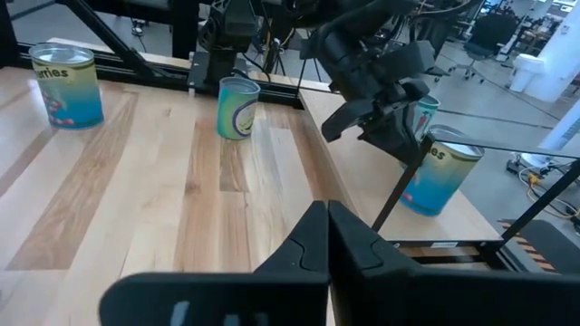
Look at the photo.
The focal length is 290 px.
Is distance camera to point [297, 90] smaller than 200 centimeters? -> yes
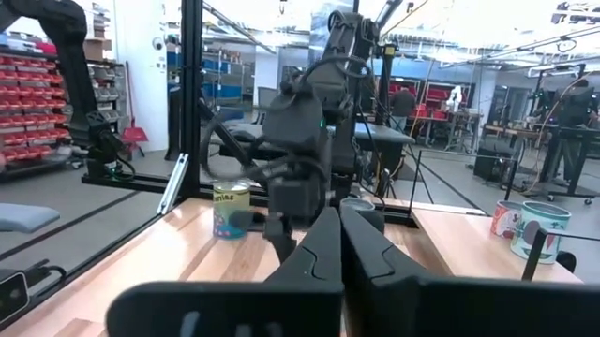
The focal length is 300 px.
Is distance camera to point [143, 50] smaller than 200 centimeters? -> no
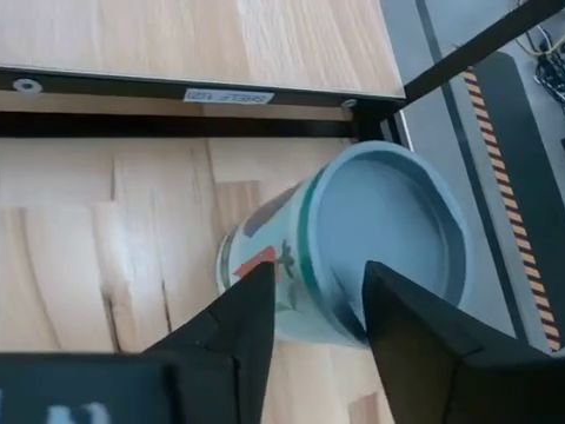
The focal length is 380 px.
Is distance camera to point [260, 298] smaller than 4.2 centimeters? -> no
